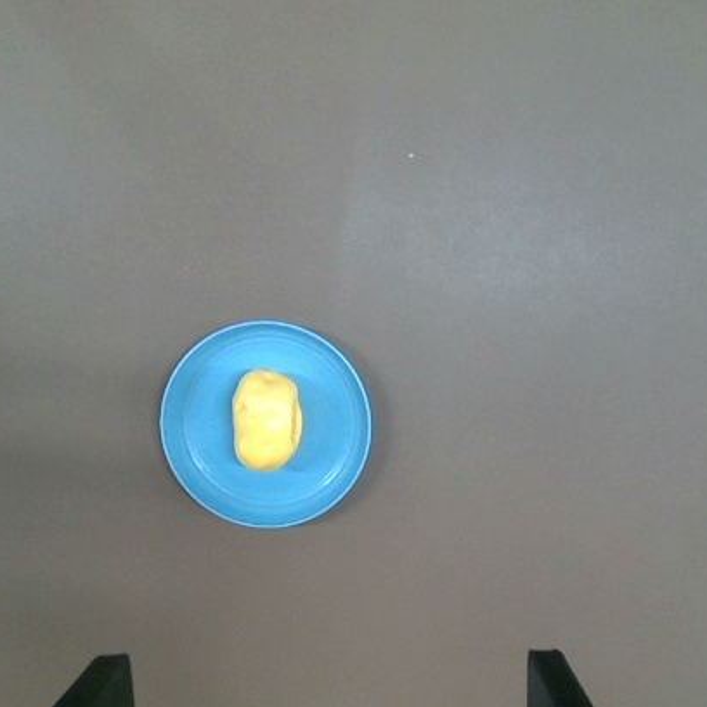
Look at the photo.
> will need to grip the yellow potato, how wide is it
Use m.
0.060 m
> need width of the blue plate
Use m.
0.198 m
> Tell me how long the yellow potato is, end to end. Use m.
0.090 m
